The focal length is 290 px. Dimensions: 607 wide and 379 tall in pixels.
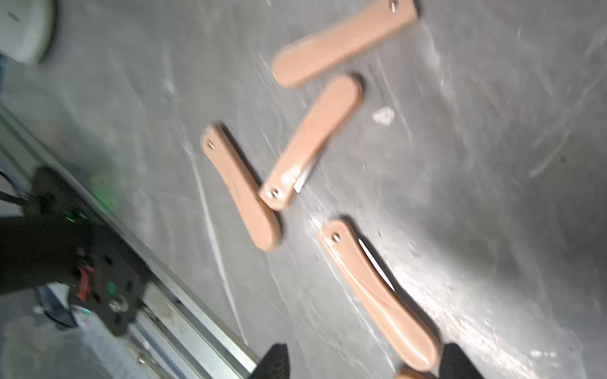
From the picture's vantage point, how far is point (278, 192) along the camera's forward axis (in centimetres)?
20.6

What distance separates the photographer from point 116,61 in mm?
318

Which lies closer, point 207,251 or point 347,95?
point 347,95

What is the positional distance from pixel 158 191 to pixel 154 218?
24mm

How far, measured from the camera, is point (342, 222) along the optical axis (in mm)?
183

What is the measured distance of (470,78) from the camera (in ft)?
0.482

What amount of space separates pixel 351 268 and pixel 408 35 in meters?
0.134

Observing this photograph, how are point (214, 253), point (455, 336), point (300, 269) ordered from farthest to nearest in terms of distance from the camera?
point (214, 253) → point (300, 269) → point (455, 336)

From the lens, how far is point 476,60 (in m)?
0.145

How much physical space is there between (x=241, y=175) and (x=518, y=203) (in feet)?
0.580

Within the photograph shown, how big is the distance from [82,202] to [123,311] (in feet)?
0.390

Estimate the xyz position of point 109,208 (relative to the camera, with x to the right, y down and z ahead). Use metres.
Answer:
(-0.186, 0.017, 0.329)

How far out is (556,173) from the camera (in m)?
0.126

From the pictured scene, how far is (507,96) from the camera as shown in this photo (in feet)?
0.451

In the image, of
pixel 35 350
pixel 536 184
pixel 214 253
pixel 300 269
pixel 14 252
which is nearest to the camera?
pixel 536 184

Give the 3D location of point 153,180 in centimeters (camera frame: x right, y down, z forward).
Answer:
(-13.0, -0.8, 29.2)

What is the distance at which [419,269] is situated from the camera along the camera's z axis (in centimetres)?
16.4

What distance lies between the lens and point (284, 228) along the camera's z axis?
8.45 inches

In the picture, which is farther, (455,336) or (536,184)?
(455,336)

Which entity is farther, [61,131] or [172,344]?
[61,131]

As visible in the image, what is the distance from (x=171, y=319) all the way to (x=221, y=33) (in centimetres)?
22.8

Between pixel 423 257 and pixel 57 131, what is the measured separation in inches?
16.17

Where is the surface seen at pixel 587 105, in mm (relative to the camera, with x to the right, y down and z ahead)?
(136, -38, 119)
